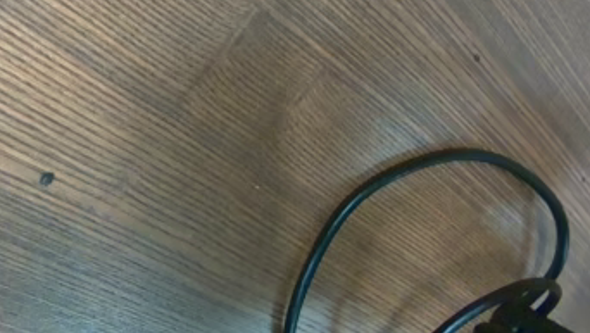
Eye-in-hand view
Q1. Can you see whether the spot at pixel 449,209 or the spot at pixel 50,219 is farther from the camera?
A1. the spot at pixel 449,209

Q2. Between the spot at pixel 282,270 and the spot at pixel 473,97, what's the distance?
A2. 11.3 centimeters

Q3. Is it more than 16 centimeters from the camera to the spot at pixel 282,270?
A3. yes

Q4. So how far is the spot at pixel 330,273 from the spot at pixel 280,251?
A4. 3.3 centimeters

